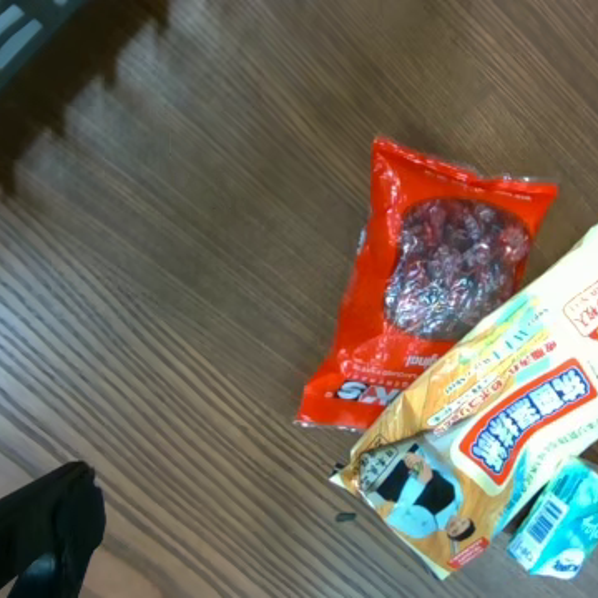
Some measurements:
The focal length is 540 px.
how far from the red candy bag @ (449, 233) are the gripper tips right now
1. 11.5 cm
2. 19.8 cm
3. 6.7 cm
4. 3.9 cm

2.

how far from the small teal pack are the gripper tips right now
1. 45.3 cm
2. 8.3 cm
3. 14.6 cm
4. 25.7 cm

4.

